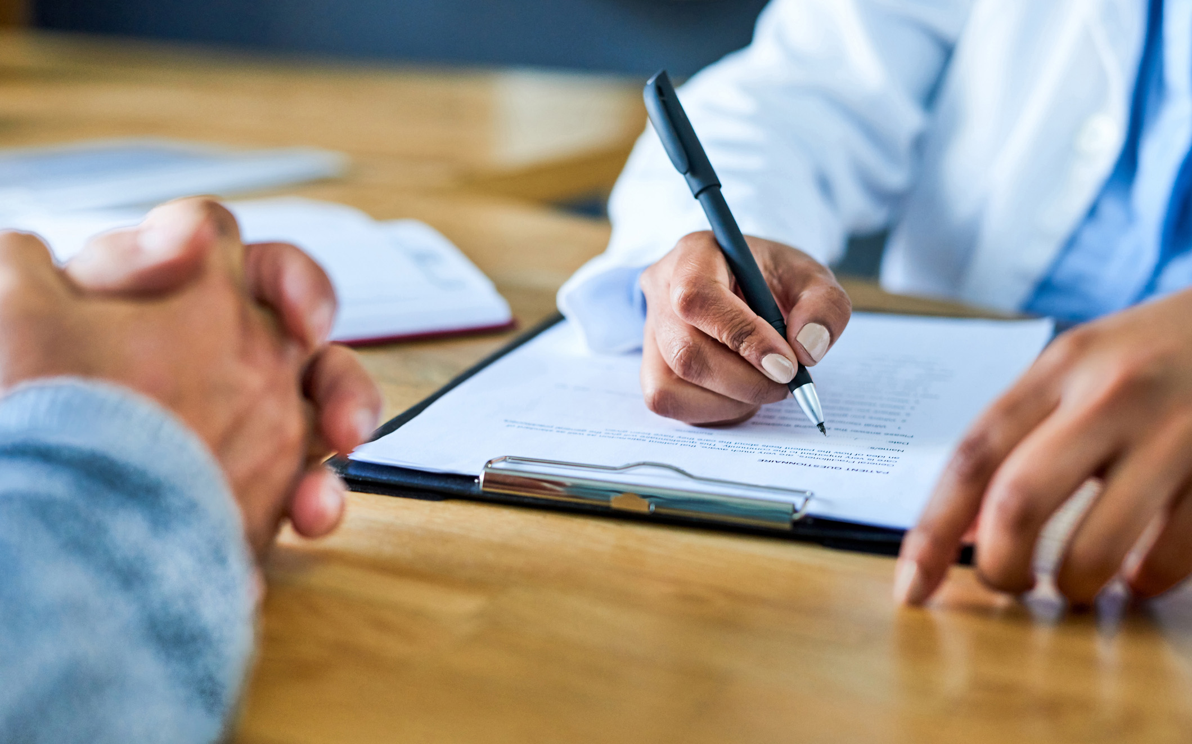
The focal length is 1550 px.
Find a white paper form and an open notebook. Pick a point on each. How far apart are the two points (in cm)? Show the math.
White paper form: pixel (776, 447), depth ~ 56.1 cm
Open notebook: pixel (354, 261), depth ~ 78.5 cm
Difference across the image ~ 20.5 cm
Depth difference = 78.5 - 56.1 = 22.4 cm
Total distance = sqrt(difference across the image**2 + depth difference**2) = sqrt(20.5**2 + 22.4**2) = 30.4 cm
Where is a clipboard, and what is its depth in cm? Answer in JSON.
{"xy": [620, 494], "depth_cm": 52.1}
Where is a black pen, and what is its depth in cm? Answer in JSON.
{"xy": [720, 220], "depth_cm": 63.0}
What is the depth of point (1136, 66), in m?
0.88
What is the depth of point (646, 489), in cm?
51.9
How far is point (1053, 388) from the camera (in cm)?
46.1
